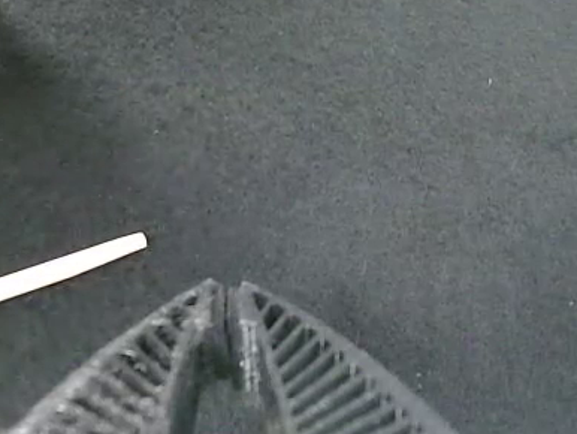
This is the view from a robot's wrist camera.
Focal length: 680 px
**I want to know how far the surface at (x=446, y=108) is from the camera. (Unit: centimetres)**
Roughly 22.4 centimeters

**Tell me the distance between the camera and the surface at (x=510, y=410). (Unit: centimetres)**
Roughly 18.5 centimeters

**I want to know how far the surface at (x=180, y=267) is from the camera. (Unit: centimetres)**
Roughly 18.5 centimeters

**i need the depth for the surface at (x=416, y=325)
(Unit: centimetres)**
Roughly 19.0 centimeters

**From where this photo was taken, how far away is the surface at (x=242, y=151)? (Unit: centimetres)**
Roughly 20.4 centimeters

**I need to know if the surface at (x=227, y=141) is closer than 50 centimeters to the camera. Write 1 for yes and 0 for no.**
1

